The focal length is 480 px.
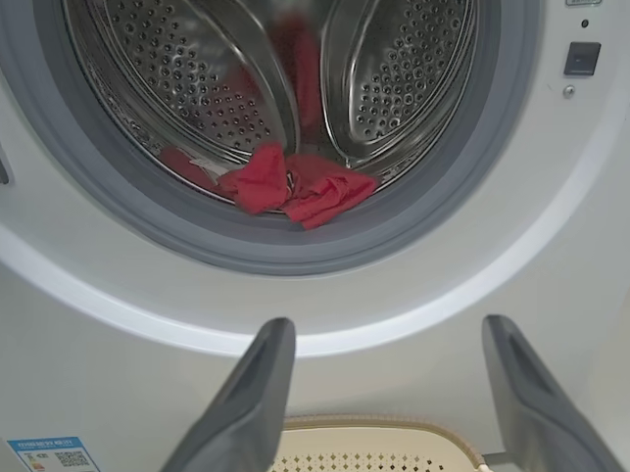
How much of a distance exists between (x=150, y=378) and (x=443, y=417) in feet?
0.900

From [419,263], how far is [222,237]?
15.1 centimetres

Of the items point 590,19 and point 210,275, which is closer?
point 590,19

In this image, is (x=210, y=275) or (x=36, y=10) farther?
(x=210, y=275)

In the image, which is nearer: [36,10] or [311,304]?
[36,10]

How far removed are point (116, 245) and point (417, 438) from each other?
0.301m

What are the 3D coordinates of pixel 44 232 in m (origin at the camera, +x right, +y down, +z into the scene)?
(-0.180, -0.002, 0.343)

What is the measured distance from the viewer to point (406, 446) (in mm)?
429

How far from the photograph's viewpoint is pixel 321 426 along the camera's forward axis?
1.422ft

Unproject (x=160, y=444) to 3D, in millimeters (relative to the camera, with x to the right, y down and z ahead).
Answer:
(-141, 194, 456)

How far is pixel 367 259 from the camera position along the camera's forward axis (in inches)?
14.50

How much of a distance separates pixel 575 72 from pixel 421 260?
17.2 cm

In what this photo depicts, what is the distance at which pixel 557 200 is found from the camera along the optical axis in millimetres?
334

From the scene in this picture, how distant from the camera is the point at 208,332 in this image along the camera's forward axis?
0.397 meters

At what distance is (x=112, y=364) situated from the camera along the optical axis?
39.3 cm

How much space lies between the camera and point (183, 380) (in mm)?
408

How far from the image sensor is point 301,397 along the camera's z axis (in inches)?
16.76

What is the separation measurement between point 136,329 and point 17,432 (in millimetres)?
168

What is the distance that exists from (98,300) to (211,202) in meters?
0.108

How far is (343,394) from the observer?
428 mm

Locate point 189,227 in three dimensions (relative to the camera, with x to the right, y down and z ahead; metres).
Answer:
(-0.086, -0.005, 0.350)
